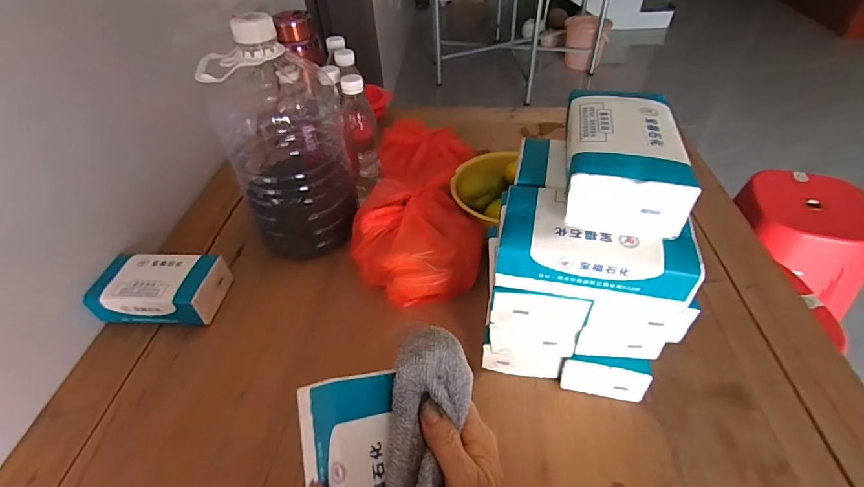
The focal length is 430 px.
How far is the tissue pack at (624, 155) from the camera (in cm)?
38.1
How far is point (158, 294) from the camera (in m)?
0.583
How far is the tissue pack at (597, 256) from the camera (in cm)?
38.0
